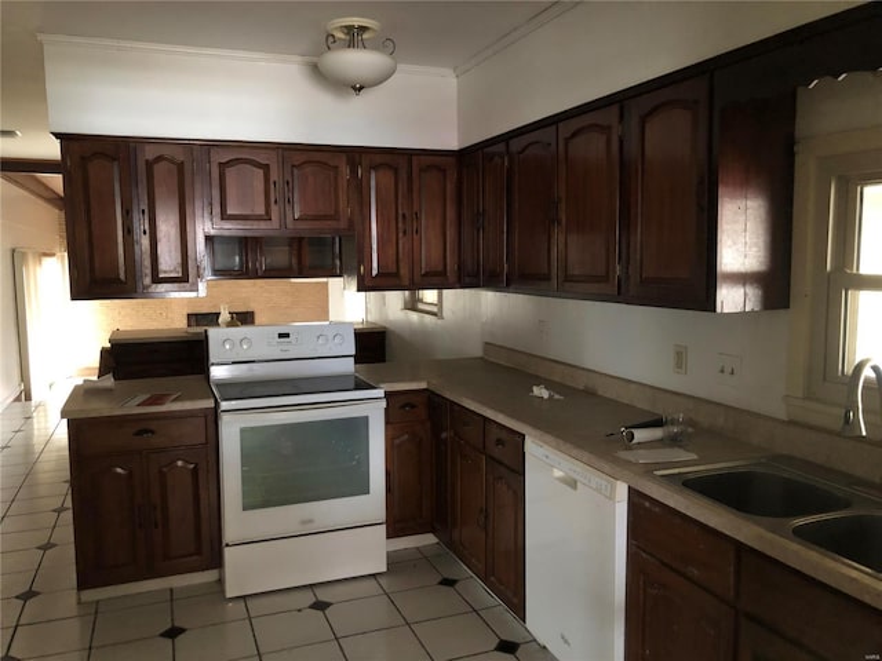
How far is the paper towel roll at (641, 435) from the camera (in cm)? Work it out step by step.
Edge pixels: (622, 437), (664, 435)
Real size ≈ 13.9 cm
Size in the image = √((664 − 622)² + (437 − 435)²) = 42 px
Focal length ≈ 690 px
Distance from the camera = focal length × real size ÷ size in the image = 690 × 13.9 ÷ 42 = 228.4 cm
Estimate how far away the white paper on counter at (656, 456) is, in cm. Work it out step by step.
Edge pixels: (619, 457), (695, 453)
Real size ≈ 23.7 cm
Size in the image = √((695 − 619)² + (457 − 453)²) = 76 px
Distance from the camera = focal length × real size ÷ size in the image = 690 × 23.7 ÷ 76 = 215.2 cm
